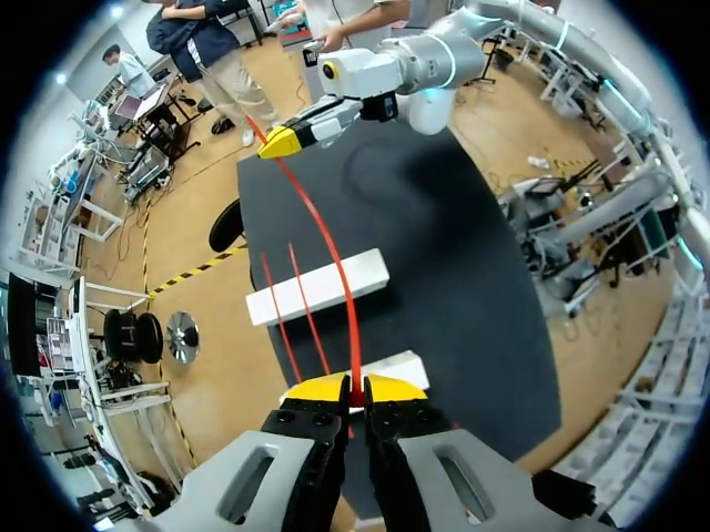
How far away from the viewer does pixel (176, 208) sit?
151.5 centimeters, roughly.
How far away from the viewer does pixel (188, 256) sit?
141.8 centimeters, roughly.
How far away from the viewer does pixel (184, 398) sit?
121.4 centimeters, roughly.
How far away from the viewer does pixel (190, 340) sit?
128.3 centimeters, roughly.
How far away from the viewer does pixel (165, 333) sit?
131.3 centimeters, roughly.
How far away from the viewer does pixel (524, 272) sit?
52.7 centimeters, roughly.
